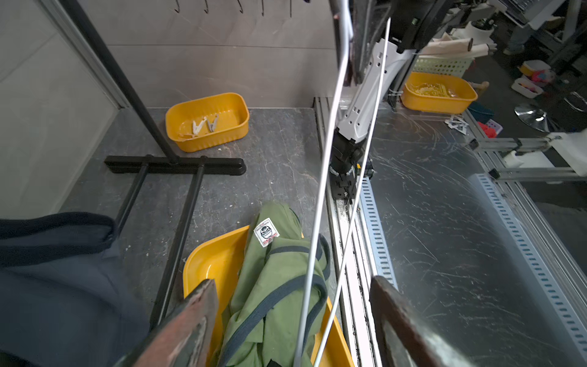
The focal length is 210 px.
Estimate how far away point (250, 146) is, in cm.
67.2
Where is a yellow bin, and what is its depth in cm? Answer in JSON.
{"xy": [227, 105], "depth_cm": 72.9}
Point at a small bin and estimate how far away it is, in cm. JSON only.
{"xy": [429, 103], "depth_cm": 74.3}
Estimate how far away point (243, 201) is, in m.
0.565
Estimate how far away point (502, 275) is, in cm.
48.3
